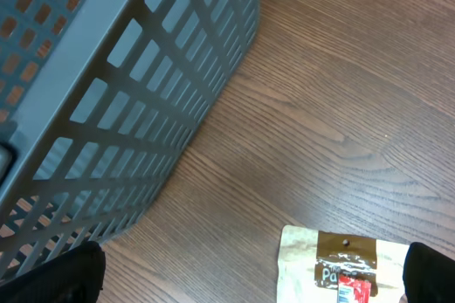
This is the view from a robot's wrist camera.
Prompt: Distance of the barcode at (346, 295) from the gripper fingertips?
Response: 268mm

Prompt: Where does the cream-and-gold plastic bag at (320, 254) sit, left or right, with respect to the gripper?
Response: Right

Prompt: how far forward along the approach axis is the cream-and-gold plastic bag at (320, 254) relative to the finger tips
Response: 182mm

